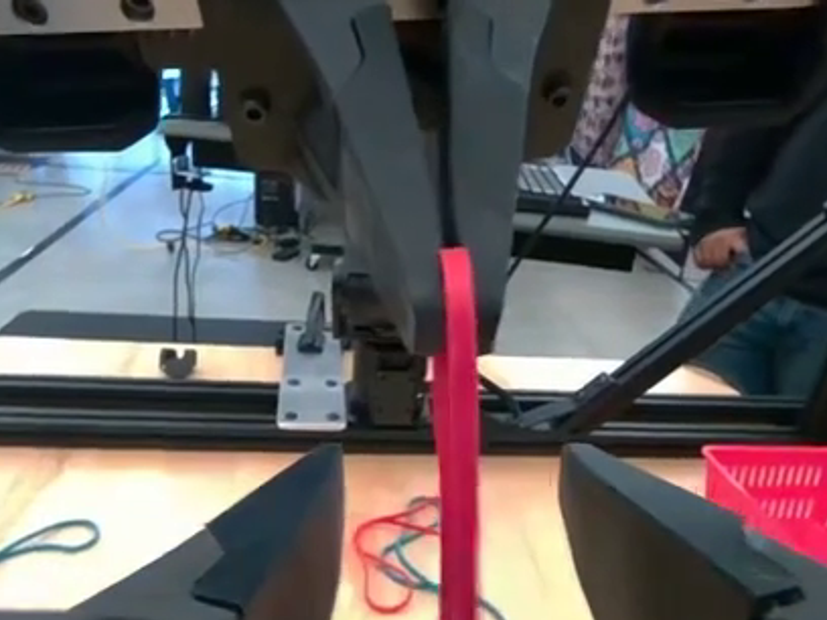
- the red basket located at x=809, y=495 distance from lens: 44.5 centimeters
- in-plane offset from the gripper's centerline to the red basket: 27.2 centimeters to the right, then 17.6 centimeters down
